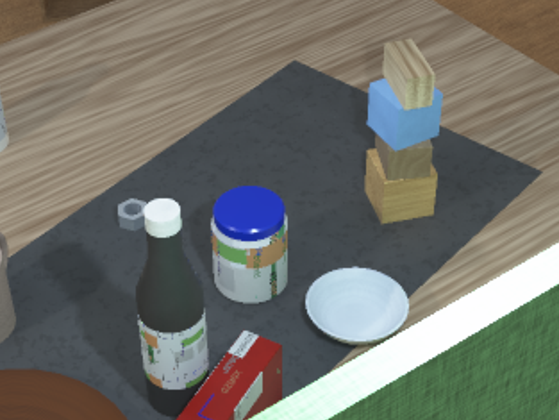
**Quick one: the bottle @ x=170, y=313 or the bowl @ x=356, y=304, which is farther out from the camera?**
the bowl

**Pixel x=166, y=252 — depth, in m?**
0.962 m

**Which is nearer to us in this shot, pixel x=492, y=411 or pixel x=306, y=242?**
pixel x=492, y=411

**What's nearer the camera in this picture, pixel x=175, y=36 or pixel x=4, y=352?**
pixel x=4, y=352

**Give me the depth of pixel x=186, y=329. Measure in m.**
1.008 m

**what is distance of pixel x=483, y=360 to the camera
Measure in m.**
0.576 m

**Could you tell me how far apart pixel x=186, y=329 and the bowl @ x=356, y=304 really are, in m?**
0.237 m

